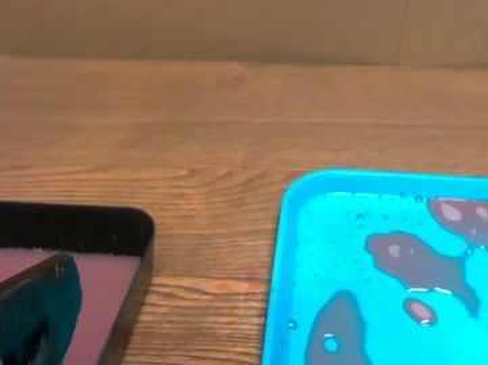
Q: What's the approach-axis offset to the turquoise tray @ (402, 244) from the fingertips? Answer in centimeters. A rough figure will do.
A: 18
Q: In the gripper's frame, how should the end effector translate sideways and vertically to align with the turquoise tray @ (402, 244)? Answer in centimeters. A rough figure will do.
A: right 8, down 15
